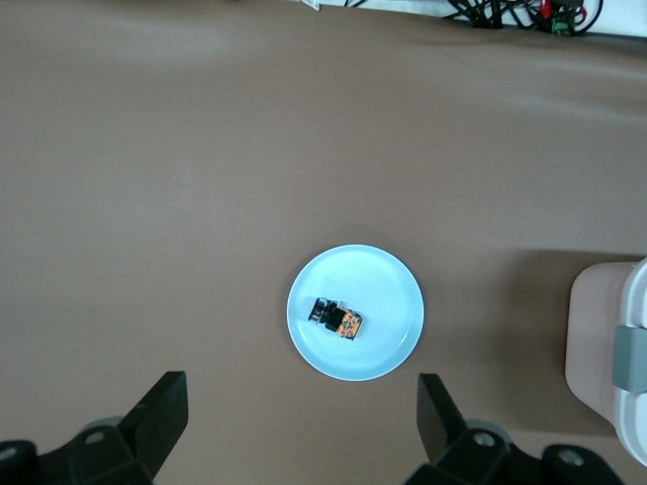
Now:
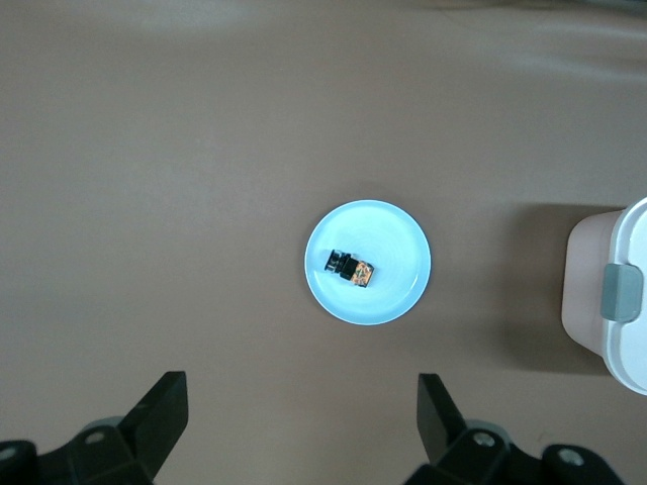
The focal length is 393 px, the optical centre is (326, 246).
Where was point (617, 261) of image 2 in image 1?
[629, 323]
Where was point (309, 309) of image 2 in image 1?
[292, 361]
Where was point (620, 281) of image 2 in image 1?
[633, 347]
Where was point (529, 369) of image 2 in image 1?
[531, 429]
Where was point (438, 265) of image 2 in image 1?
[431, 314]
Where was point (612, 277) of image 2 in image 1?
[624, 341]
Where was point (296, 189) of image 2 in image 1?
[279, 231]
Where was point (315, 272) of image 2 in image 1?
[299, 321]
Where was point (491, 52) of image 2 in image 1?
[488, 89]
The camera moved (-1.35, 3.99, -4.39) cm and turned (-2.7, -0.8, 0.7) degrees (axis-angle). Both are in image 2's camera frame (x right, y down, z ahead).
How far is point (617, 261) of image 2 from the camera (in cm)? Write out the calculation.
In image 1: (629, 323)
Lens distortion: small
Without the rotation = (629, 323) rotated by (2.7, 0.8, -0.7) degrees = (636, 301)
Parallax in y = 301 - 261 = 40 px
Pixels from centre = 301 - 246 = 55 px
Depth = (focal length × move down - pixels from centre × move ahead) / parallax = (393 × 3.99 - 55 × (-4.39)) / 40 = (1568.07 - (-241.45)) / 40 = 1809.52 / 40 = 45.2 cm
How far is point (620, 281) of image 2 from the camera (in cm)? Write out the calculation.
In image 1: (633, 347)
Lens distortion: small
Without the rotation = (633, 347) rotated by (2.7, 0.8, -0.7) degrees = (640, 325)
Parallax in y = 325 - 281 = 44 px
Pixels from centre = 325 - 246 = 79 px
Depth = (focal length × move down - pixels from centre × move ahead) / parallax = (393 × 3.99 - 79 × (-4.39)) / 44 = (1568.07 - (-346.81)) / 44 = 1914.88 / 44 = 43.5 cm
